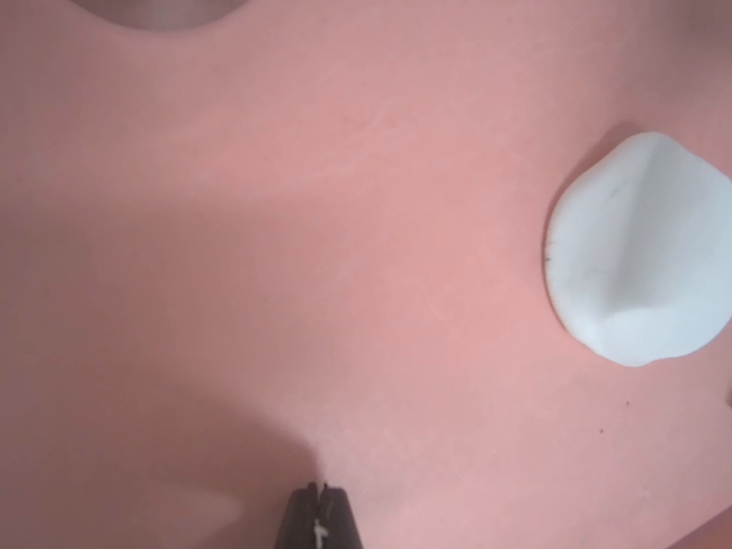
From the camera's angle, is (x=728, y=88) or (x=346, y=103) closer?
(x=346, y=103)

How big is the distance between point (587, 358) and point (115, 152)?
0.506ft

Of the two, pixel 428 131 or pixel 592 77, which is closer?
pixel 428 131

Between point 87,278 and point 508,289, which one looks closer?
point 87,278

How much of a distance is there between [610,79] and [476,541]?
0.484 feet

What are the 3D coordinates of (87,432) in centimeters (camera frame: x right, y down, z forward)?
(-5.7, 3.0, 6.9)

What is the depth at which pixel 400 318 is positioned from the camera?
4.09 inches

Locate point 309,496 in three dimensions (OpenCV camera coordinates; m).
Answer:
(-0.014, 0.050, 0.087)

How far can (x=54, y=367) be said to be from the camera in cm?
6.6

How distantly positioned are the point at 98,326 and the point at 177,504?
4.1 cm

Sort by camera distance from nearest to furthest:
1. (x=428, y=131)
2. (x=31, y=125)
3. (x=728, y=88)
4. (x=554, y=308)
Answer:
(x=31, y=125) → (x=428, y=131) → (x=554, y=308) → (x=728, y=88)

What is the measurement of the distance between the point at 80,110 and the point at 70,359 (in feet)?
0.15

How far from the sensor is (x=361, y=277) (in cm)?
9.7

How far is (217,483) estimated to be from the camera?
8.2 centimetres

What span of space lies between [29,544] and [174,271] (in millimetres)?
58

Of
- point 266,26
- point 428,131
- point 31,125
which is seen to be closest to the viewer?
point 31,125

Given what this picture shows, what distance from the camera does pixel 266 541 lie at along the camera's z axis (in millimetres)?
89

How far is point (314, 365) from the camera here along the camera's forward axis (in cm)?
9.3

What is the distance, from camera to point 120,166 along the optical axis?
7.0 cm

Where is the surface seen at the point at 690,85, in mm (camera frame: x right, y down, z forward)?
(119, -65, 162)

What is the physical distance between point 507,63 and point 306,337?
9.2 centimetres

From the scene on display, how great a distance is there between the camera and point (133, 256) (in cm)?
7.2

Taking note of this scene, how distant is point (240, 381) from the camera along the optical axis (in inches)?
3.30
